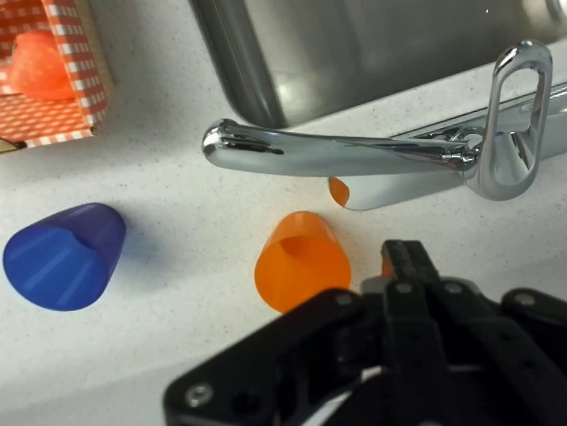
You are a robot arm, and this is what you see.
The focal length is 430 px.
<question>i need the depth for the blue cup near [58, 266]
Measure in centimeters. Answer in JSON.</question>
<answer>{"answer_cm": 35.2}</answer>
<question>Kindly provide the distance between the orange cup near [302, 266] and the surface at [420, 362]. Measure in centimeters. Answer in JSON.</question>
<answer>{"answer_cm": 28.7}</answer>
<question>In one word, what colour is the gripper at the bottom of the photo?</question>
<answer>Black</answer>
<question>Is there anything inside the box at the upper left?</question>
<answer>Yes, there is a reddish-orange object inside it.</answer>
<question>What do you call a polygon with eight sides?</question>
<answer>an octagon</answer>
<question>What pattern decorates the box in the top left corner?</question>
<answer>orange-red and white checks</answer>
<question>How much extra distance from the camera does the surface at [109, 394] have compared with the surface at [398, 209], in centimeters? Answer in JSON.</question>
<answer>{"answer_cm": 9.8}</answer>
